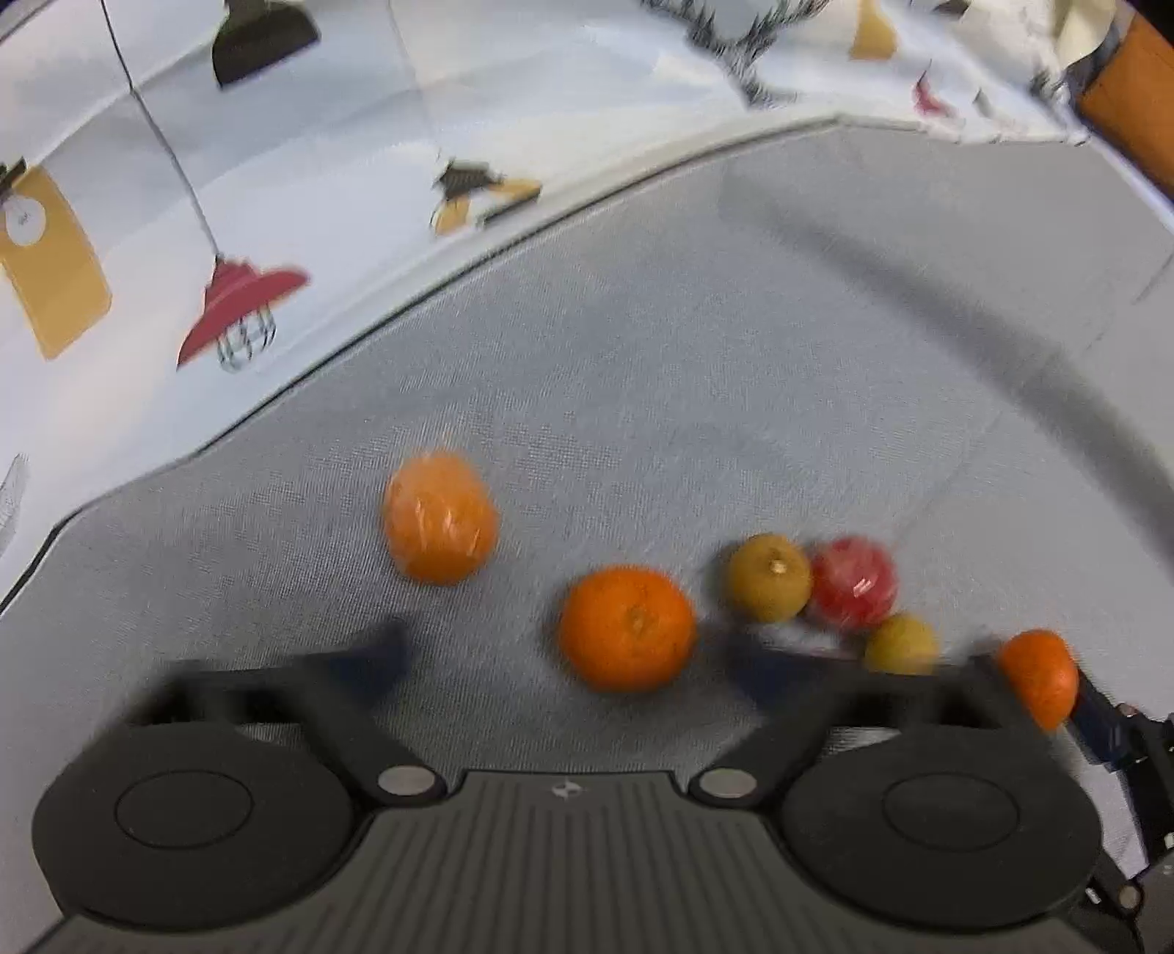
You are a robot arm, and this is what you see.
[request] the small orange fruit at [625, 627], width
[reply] About 36 millimeters.
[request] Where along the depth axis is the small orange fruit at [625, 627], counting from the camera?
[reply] About 134 millimeters.
